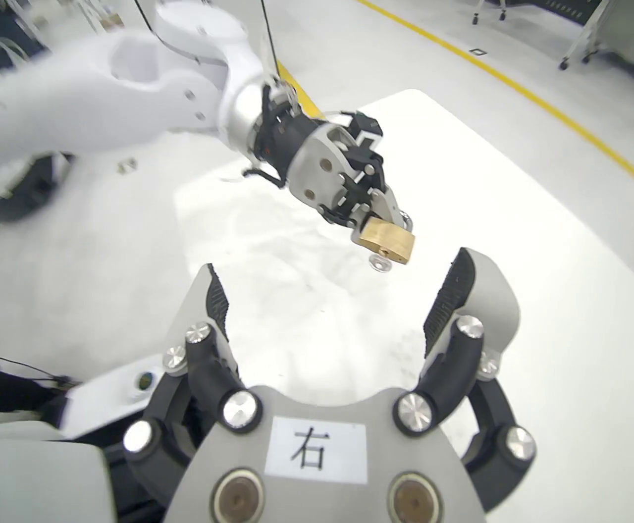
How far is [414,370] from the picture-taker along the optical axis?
0.942 feet

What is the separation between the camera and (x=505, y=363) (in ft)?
0.911

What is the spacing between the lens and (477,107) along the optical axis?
159.9 centimetres

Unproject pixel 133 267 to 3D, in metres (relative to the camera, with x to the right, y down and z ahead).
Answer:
(-1.083, 0.115, 1.285)

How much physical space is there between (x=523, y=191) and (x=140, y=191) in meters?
2.005

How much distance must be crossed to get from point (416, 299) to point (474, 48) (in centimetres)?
277.7

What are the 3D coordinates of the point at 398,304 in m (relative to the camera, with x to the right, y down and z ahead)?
(0.107, 0.079, 0.328)

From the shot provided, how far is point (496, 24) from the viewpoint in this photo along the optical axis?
2.230 metres

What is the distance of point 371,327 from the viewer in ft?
1.047

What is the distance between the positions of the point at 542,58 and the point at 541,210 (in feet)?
8.719

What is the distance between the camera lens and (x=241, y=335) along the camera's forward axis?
13.37 inches

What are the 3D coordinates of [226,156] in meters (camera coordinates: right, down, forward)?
(-0.667, -0.631, 1.616)

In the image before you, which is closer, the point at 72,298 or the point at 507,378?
the point at 507,378

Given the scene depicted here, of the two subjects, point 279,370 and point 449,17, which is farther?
point 449,17

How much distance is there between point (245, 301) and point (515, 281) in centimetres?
39.3

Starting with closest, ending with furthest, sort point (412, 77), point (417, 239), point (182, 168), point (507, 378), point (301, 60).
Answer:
point (507, 378)
point (417, 239)
point (182, 168)
point (412, 77)
point (301, 60)

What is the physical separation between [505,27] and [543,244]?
3.238 meters

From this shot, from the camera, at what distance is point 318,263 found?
1.230 ft

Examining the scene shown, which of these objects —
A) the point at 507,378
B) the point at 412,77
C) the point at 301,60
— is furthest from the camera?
the point at 301,60

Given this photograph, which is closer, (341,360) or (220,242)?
(341,360)

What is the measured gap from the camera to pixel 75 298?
1241 mm

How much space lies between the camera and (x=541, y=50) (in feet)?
6.309

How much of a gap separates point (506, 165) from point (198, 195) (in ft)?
1.958
